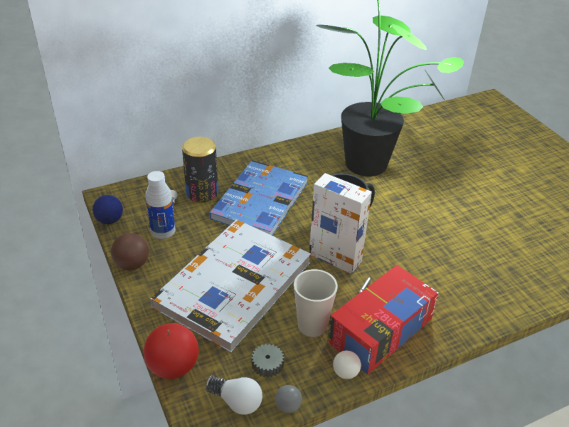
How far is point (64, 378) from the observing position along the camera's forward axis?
6.751 feet

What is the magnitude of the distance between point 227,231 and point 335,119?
0.583 meters

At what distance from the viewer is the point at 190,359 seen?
973 mm

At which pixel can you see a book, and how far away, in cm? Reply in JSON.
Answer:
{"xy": [231, 284], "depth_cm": 112.5}

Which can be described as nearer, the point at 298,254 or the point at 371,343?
the point at 371,343

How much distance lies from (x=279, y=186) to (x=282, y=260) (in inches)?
8.85

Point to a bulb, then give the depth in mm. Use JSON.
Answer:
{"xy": [237, 393], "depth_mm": 932}

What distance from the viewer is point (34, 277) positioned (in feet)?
7.810

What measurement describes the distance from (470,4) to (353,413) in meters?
1.217

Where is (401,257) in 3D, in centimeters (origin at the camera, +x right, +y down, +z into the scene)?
(21.9, 8.2, 122.0)

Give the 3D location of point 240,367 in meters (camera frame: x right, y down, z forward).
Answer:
(-0.069, 0.242, 1.023)

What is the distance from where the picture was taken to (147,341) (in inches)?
38.54

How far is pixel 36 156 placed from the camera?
2.943 metres

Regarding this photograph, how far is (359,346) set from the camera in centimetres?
99.9

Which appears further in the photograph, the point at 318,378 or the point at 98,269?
the point at 98,269

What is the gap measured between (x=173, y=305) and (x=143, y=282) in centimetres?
10.2

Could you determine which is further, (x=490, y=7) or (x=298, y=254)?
(x=490, y=7)

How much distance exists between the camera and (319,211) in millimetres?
1139

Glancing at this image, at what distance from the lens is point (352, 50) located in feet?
5.152
